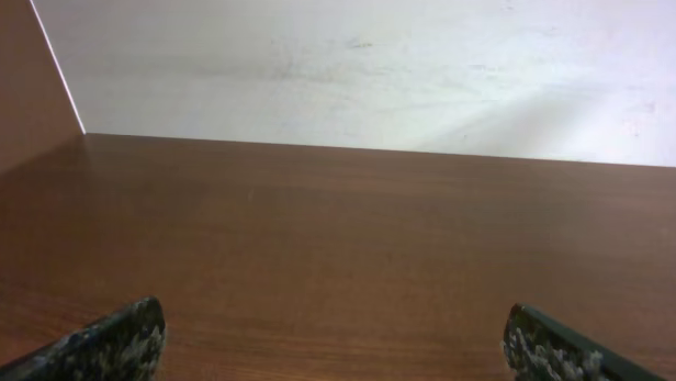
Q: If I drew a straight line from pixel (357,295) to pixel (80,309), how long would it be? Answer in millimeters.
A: About 243 mm.
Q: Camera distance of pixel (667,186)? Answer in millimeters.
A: It's 522 mm away.
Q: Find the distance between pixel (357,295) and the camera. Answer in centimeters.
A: About 32.8 cm.
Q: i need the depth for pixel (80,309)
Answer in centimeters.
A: Somewhere near 30.9 cm.
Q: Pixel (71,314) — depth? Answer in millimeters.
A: Looks like 304 mm.
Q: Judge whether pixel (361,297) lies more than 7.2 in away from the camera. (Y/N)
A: Y
